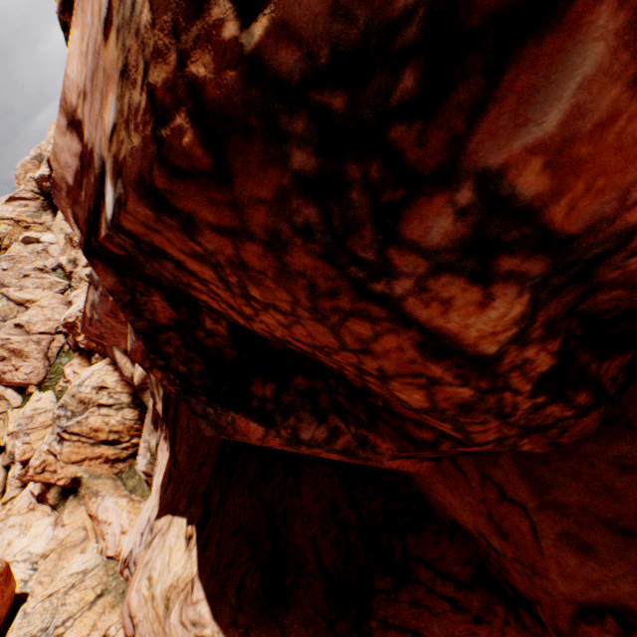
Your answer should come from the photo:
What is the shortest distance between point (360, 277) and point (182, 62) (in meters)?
1.93

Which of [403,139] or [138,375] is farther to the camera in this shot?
[138,375]

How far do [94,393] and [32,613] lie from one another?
16079 millimetres

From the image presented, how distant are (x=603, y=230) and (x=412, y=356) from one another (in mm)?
1711

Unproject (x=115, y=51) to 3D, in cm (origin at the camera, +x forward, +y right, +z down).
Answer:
(300, -191, -252)

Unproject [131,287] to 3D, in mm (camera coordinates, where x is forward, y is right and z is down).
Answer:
(4922, -2884, -484)

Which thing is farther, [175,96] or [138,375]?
[138,375]

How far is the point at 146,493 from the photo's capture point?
29.0m

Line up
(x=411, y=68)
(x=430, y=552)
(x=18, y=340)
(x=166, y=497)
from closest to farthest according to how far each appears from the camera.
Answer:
(x=411, y=68) < (x=430, y=552) < (x=166, y=497) < (x=18, y=340)

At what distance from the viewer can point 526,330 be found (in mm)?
2730

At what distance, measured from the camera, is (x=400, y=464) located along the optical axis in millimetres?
5816

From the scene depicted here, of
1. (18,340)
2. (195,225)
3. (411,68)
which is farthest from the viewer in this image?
(18,340)

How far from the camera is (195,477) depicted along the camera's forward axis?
40.6 feet

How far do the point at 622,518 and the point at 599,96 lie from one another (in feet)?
14.9

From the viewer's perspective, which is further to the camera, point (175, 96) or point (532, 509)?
point (532, 509)

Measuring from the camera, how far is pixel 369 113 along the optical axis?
1.93 m

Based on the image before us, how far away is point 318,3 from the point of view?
1.70 meters

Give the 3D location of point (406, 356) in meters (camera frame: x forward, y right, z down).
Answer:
(3.16, 0.88, 0.38)

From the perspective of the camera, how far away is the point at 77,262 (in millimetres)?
44969

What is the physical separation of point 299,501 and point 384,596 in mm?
2908

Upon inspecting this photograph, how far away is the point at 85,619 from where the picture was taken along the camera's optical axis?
71.5 feet

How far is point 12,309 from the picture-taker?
40094 millimetres

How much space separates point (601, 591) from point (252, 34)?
258 inches
